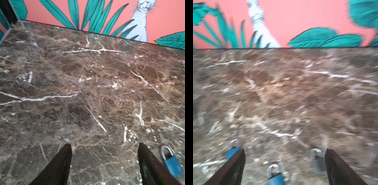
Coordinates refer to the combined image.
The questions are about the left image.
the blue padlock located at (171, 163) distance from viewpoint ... 257 millimeters.
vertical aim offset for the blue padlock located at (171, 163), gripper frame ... Down 182 millimeters.
